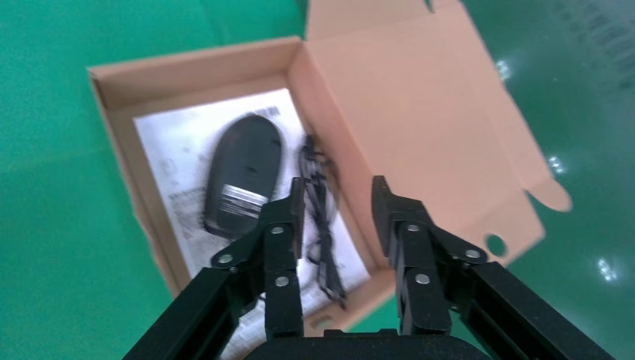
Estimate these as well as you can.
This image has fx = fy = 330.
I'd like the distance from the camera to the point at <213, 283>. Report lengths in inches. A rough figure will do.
around 4 in

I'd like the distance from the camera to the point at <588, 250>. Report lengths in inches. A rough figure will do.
around 16 in

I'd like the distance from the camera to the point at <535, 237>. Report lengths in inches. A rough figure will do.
around 13 in

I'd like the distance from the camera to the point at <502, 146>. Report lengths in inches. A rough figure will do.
around 14 in

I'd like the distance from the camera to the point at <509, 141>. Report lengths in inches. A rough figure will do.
around 14 in

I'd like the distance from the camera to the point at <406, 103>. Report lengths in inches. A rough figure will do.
around 13 in

